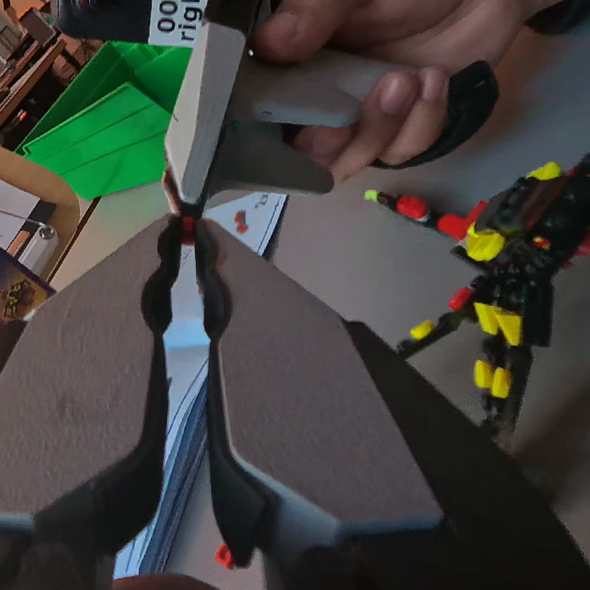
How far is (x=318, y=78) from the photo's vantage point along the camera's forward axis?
19.0 centimetres

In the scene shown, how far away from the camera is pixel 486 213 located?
0.181 metres

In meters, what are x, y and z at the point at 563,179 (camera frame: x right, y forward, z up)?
(0.064, 0.147, 0.030)

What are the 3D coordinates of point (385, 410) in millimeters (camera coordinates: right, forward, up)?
(12, 84, -16)

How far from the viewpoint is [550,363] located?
0.626 ft

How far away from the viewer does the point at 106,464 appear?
0.222 ft

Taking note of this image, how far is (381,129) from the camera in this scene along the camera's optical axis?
220 millimetres

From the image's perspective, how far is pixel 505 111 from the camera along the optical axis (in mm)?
278

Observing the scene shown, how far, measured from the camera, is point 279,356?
8.9cm

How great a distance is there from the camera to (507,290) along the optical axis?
172 mm

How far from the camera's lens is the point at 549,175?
0.163m

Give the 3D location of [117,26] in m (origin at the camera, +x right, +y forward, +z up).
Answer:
(-0.088, 0.244, 0.134)
